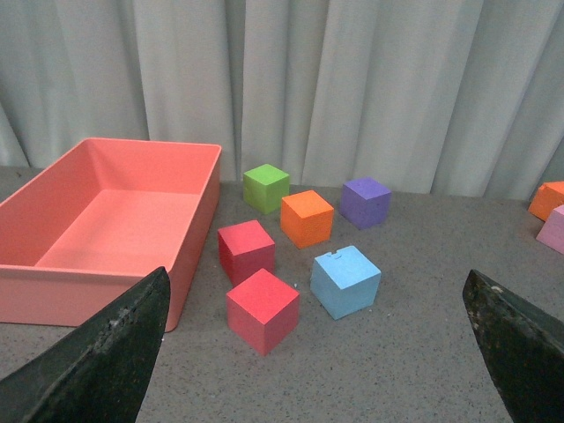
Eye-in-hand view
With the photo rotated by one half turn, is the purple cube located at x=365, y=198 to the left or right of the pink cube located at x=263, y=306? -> Left
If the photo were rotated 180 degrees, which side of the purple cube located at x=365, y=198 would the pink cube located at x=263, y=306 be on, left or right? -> Right
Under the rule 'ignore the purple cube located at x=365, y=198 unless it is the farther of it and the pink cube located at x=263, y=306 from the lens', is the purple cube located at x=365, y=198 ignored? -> No
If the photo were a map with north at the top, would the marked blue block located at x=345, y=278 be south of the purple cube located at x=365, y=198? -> Yes
